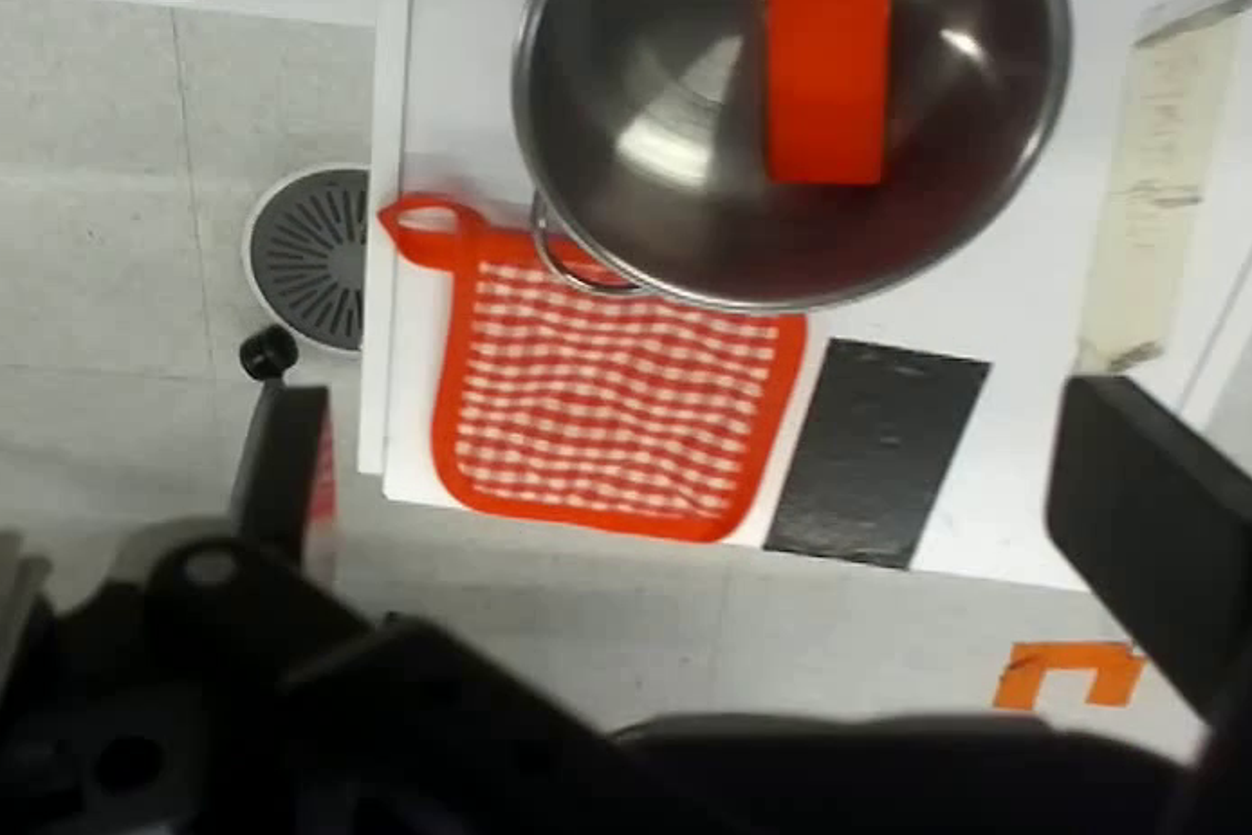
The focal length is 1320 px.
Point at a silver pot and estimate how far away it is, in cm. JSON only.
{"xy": [634, 73], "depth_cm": 32.8}
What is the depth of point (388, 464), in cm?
43.7
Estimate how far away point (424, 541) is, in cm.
157.8
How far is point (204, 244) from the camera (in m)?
1.425
